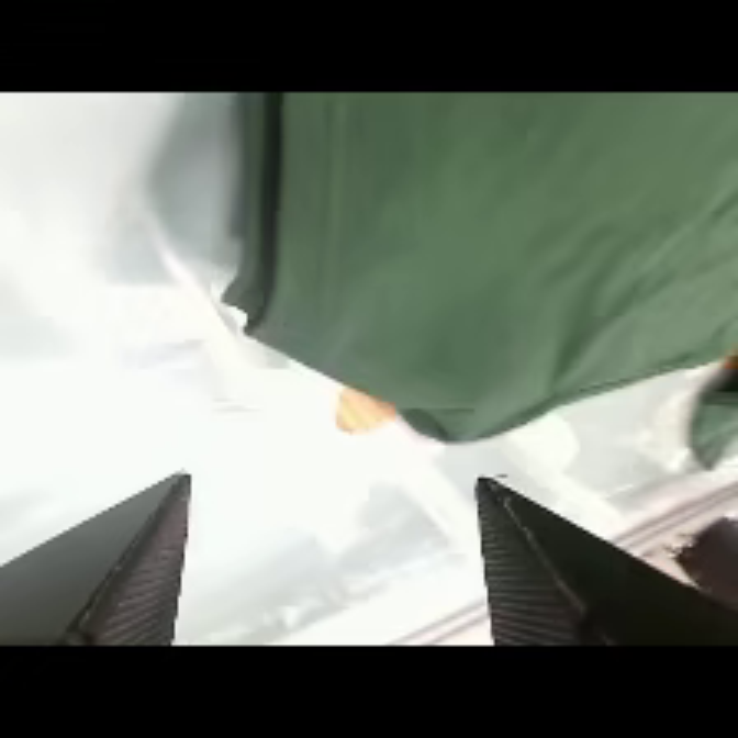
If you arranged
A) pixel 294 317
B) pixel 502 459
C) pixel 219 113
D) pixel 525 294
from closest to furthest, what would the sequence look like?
pixel 219 113 → pixel 294 317 → pixel 525 294 → pixel 502 459

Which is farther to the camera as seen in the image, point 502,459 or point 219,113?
point 502,459

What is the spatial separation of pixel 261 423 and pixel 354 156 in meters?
0.079

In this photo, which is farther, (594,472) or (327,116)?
(594,472)

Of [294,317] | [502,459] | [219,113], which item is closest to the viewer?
[219,113]

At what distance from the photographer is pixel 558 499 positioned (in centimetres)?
42.7

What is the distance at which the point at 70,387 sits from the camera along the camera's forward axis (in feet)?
0.557

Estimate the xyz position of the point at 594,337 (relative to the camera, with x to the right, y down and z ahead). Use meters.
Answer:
(0.097, -0.017, 0.307)

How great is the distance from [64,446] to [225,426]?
0.147 ft

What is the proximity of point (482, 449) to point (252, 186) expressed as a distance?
189 mm

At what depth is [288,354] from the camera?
0.670 feet

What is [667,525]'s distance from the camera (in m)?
0.630

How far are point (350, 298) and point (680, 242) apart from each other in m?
0.167

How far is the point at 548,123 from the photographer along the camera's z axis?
0.212 metres

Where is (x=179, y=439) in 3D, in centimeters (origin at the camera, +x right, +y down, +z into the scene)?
(-4.2, 1.5, 20.3)

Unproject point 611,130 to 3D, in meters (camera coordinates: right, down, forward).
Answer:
(0.078, -0.074, 0.231)

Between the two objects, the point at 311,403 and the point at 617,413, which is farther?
the point at 617,413

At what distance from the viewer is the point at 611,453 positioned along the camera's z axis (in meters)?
0.428

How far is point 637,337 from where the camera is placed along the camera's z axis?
1.102 feet

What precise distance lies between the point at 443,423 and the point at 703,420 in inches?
10.99

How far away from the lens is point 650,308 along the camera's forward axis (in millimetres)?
326

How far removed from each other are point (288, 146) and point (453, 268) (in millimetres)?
77

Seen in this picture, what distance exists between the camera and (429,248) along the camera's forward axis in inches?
8.43
